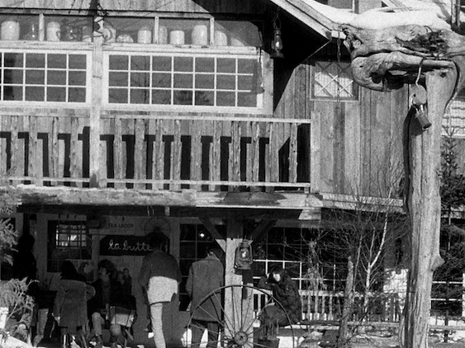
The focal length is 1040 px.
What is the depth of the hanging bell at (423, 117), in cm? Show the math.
Endpoints: (417, 105), (426, 129)
Physical span ~ 22.1 cm
Span in pixels = sqrt((426 - 417)**2 + (129 - 105)**2) = 26 px
Distance from the camera = focal length * physical span / span in pixels = 1040 * 22.1 / 26 = 884.0 cm
